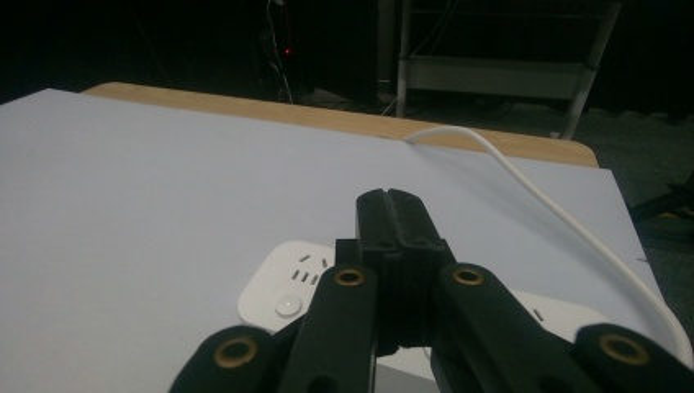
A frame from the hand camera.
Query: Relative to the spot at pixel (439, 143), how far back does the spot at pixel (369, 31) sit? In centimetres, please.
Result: approximately 153.8 centimetres
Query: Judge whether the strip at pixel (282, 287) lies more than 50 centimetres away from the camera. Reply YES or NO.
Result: NO
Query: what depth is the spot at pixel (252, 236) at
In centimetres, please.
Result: approximately 29.4 centimetres
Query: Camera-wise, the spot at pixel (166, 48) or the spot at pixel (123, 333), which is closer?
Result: the spot at pixel (123, 333)
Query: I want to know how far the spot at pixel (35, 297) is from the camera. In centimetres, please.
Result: approximately 24.7 centimetres
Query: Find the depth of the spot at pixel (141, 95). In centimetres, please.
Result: approximately 57.8 centimetres
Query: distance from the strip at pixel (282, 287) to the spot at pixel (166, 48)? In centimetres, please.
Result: approximately 152.1 centimetres
